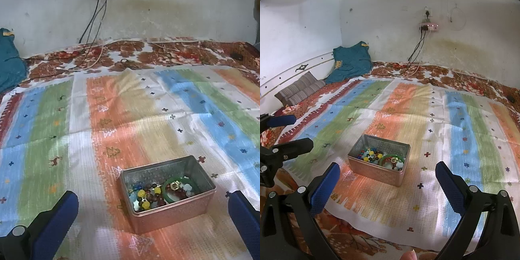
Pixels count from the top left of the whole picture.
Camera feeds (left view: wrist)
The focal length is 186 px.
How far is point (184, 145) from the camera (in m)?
0.459
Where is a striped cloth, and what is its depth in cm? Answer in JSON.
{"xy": [149, 111], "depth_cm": 56.5}
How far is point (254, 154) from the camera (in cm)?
44.7
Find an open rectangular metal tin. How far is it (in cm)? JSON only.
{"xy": [170, 214], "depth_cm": 27.4}
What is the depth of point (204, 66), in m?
0.949
